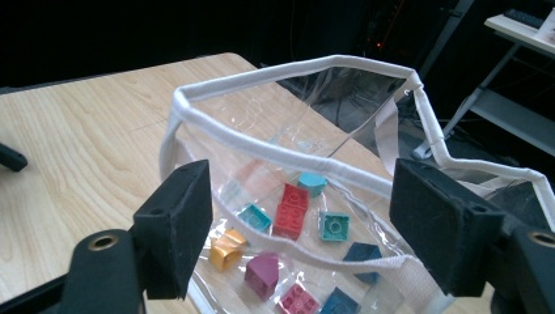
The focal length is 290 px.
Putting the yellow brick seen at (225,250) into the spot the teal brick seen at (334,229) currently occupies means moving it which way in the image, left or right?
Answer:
right
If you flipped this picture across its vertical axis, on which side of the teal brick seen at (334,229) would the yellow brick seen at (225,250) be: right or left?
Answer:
right
